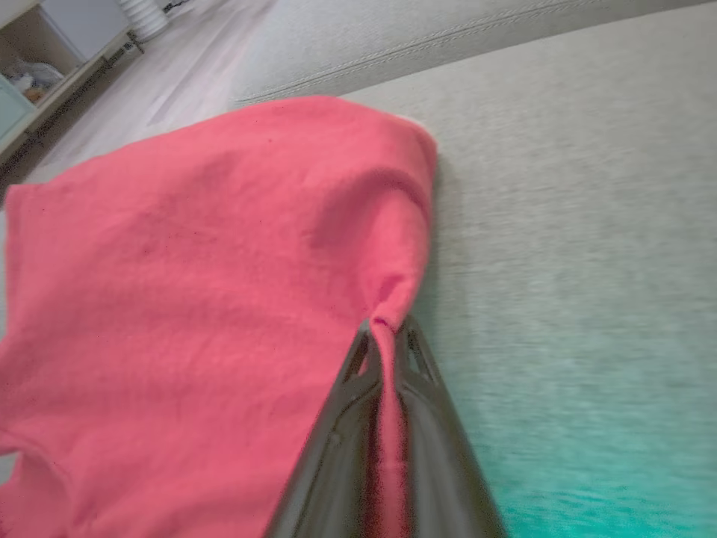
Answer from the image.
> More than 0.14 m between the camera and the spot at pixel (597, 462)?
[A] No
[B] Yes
A
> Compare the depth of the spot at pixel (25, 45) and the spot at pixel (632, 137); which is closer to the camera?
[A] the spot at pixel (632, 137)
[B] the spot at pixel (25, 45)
A
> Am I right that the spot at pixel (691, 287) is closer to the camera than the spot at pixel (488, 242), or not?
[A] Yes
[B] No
A
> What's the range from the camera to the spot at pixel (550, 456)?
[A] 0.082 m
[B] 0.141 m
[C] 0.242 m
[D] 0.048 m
A
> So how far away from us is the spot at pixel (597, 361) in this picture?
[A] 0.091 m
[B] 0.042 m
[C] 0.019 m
A
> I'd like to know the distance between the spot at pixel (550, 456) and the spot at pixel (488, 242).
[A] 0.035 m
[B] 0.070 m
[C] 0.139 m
B
